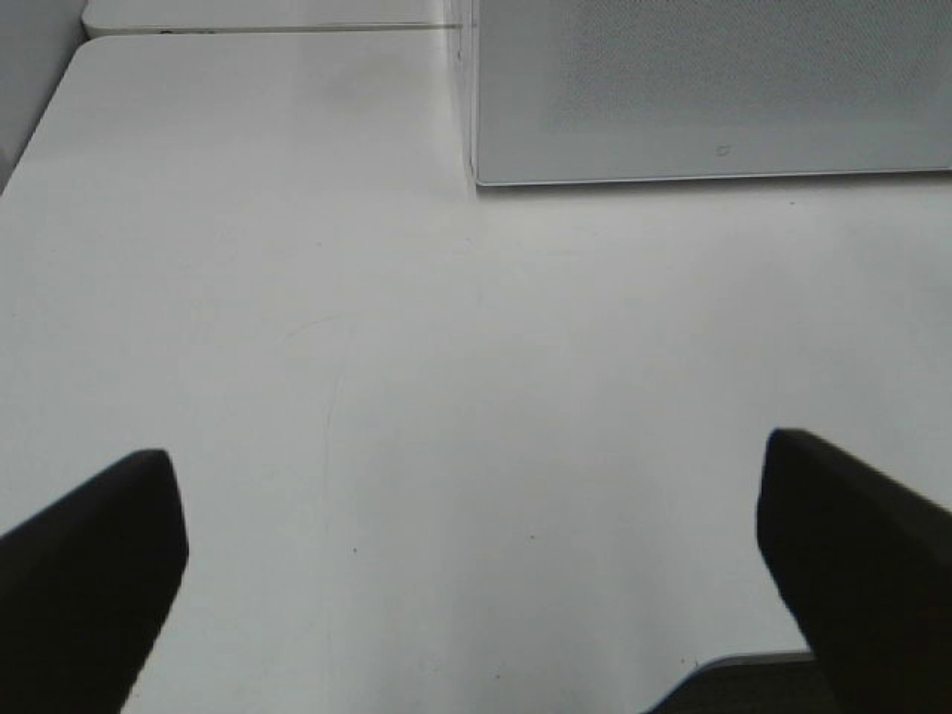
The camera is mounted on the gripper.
(1) To point the jaws dead-on at the microwave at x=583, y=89, how much should they move horizontally and vertically in the end effector's frame?
Solution: 80 millimeters to the right and 44 millimeters up should do it.
(2) Find the depth of the microwave.
Solution: I'd estimate 493 millimeters.
